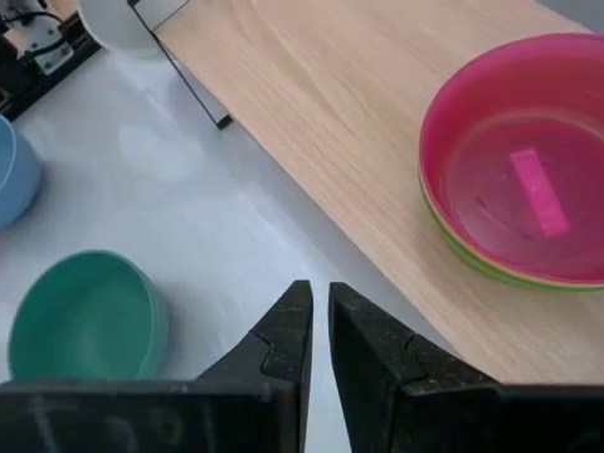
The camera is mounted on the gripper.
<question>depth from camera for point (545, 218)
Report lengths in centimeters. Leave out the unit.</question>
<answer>22</answer>
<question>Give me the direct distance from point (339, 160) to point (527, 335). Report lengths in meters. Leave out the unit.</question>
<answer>0.15</answer>
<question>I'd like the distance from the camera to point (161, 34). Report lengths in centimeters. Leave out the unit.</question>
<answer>37</answer>
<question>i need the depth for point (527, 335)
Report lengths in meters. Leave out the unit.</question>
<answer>0.22</answer>
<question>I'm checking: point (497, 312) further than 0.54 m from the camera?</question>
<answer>No</answer>
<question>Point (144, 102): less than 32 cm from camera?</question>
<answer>No</answer>
